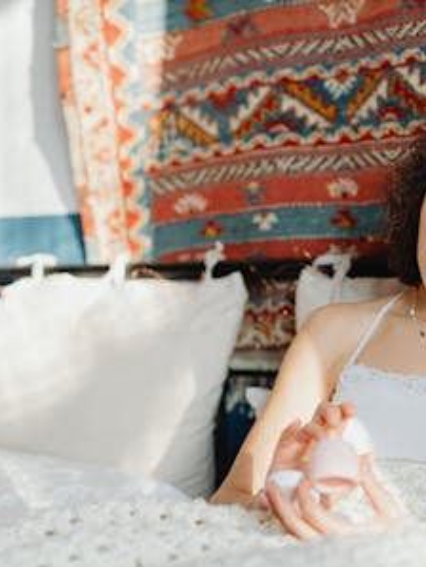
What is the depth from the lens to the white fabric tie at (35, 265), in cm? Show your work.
Edge pixels: (15, 264), (57, 264)
Actual size parallel to the image plane ≈ 8.8 cm
Size in the image = 57 - 15 = 42 px
Focal length ≈ 950 px
Distance = focal length * actual size / size in the image = 950 * 8.8 / 42 = 199.0 cm
